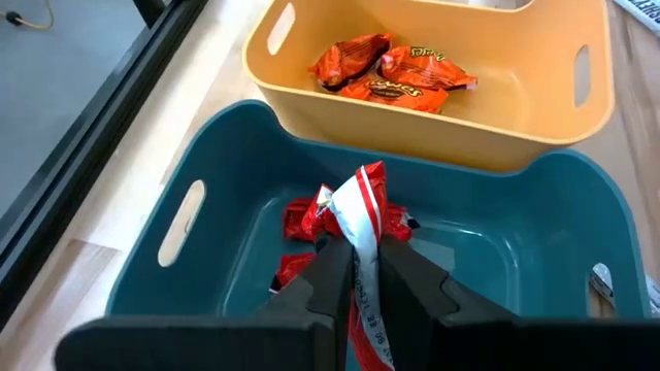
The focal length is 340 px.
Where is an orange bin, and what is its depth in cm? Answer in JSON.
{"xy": [532, 47], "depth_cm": 24.6}
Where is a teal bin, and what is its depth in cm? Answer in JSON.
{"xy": [519, 231], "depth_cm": 20.0}
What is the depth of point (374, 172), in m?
0.105
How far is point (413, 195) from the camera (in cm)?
21.6
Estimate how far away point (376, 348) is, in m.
0.104
